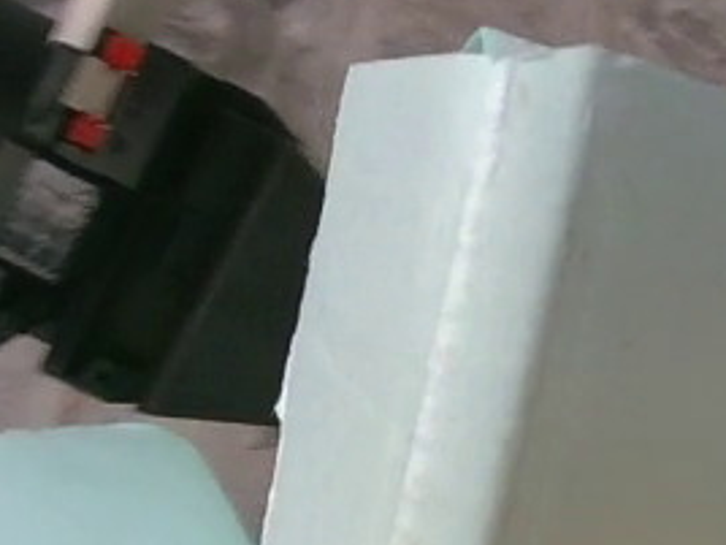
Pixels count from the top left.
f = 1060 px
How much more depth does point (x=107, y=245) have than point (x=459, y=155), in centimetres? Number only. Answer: 13.2
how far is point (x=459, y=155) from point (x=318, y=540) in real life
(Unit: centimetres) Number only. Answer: 3.6
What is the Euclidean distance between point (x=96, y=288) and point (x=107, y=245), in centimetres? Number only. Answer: 1.1
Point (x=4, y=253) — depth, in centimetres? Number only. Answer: 18.3
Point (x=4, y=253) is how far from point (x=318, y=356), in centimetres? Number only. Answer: 10.1
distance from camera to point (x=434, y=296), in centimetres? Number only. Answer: 7.2
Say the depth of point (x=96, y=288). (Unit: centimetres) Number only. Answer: 20.9
